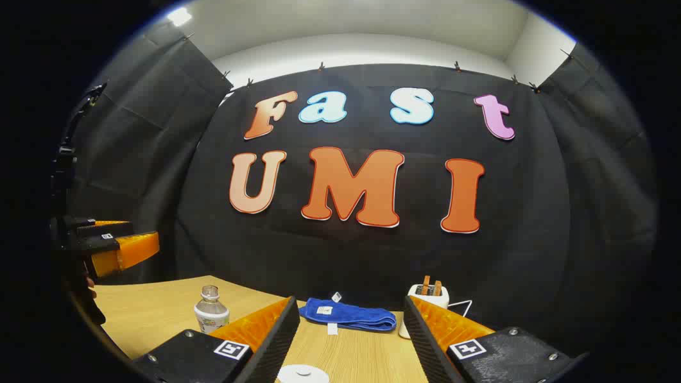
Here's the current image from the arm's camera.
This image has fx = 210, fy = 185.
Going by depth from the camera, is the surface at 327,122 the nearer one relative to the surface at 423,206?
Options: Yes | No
No

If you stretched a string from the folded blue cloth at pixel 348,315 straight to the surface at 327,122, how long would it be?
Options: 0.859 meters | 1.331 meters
0.859 meters

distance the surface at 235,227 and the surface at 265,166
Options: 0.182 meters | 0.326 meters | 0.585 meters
0.326 meters

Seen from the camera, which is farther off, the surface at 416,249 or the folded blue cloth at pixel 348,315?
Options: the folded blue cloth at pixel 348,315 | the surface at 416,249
the surface at 416,249

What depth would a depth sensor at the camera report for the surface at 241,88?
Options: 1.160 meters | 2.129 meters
1.160 meters

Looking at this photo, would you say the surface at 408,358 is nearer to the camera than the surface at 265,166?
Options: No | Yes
Yes

